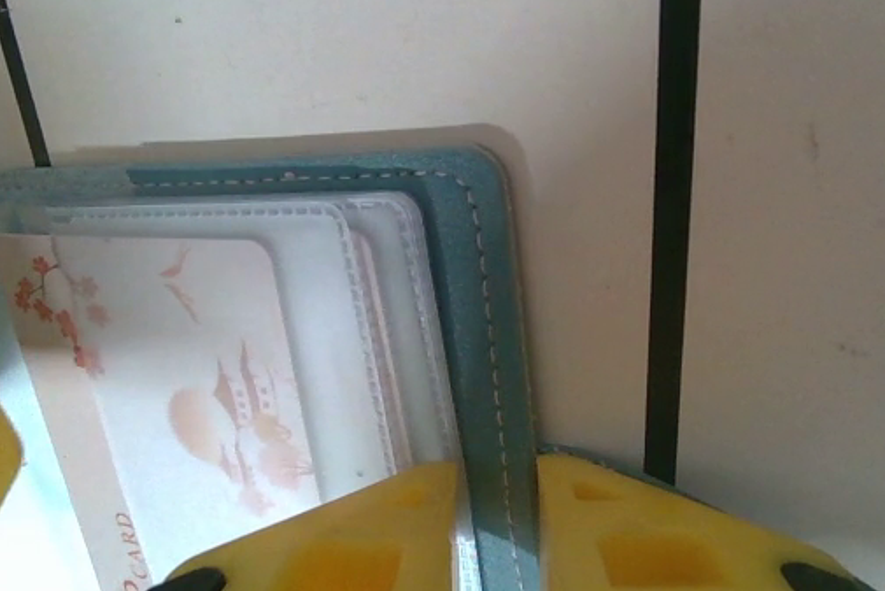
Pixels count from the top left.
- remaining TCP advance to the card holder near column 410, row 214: 1 cm
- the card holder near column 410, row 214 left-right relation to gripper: left
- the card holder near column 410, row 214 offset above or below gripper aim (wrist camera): 4 cm up
